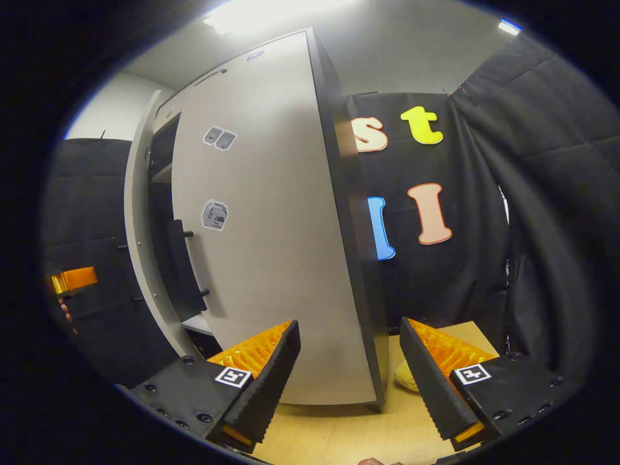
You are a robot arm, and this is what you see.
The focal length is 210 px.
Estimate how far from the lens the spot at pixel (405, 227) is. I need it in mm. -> 809 millimeters
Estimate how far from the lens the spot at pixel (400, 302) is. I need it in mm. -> 806 millimeters
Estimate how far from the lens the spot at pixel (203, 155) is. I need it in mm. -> 282 millimeters
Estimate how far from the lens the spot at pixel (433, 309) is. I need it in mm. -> 775 millimeters
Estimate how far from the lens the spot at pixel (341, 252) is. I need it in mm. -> 248 millimeters
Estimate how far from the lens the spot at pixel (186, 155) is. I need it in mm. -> 291 millimeters
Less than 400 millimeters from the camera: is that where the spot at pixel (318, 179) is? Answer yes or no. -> yes
